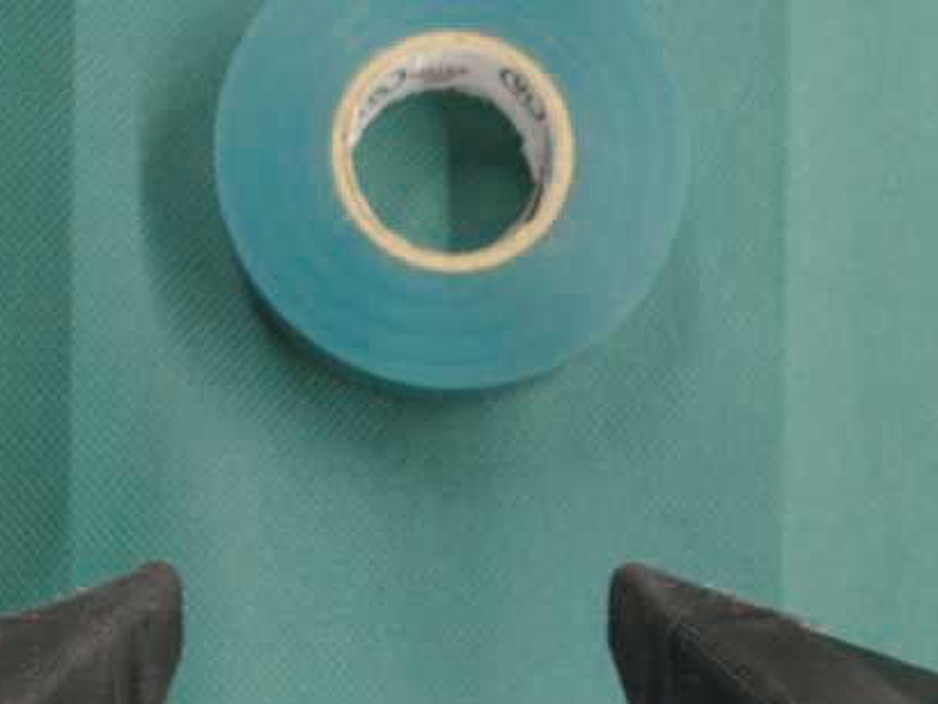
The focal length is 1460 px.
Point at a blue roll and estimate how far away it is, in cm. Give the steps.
Location: (452, 322)
Endpoints: (221, 196), (684, 196)
Size in pixels = 684 - 221 = 463 px
Physical size ≈ 7.0 cm
Distance = focal length * physical size / size in pixels = 1460 * 7.0 / 463 = 22.1 cm
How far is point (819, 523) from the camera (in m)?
0.238
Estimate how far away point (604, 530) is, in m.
0.237
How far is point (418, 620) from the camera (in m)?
0.235
